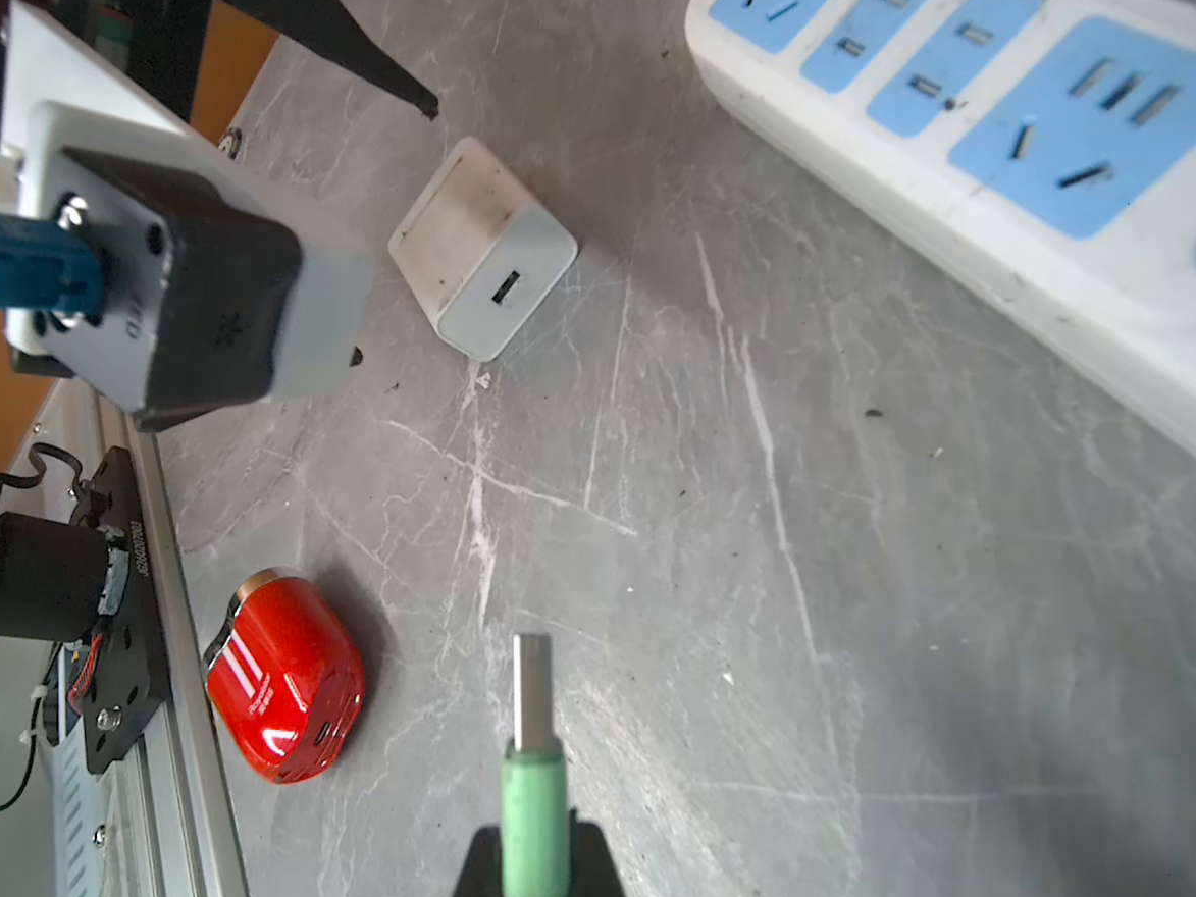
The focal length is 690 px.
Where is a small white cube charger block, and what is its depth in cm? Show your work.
Position in the image: (482, 249)
Edges: (426, 314), (527, 188)
Size in the image = sqrt((527 - 426)^2 + (314 - 188)^2) = 161 px
Physical size: about 5.2 cm
Distance from the camera = focal length * physical size / size in the image = 690 * 5.2 / 161 = 22.3 cm
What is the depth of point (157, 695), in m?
0.346
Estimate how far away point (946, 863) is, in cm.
13.5
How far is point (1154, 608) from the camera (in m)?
0.126
